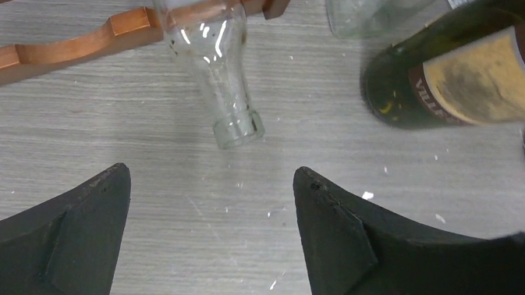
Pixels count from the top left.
Judging by the camera view, is the wine bottle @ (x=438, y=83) within 9 centimeters of the gripper's fingertips, straight-line?
Options: Yes | No
No
On which side of the gripper does the pale printed label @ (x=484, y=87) appear in the picture, right or left?
Options: left | right
right
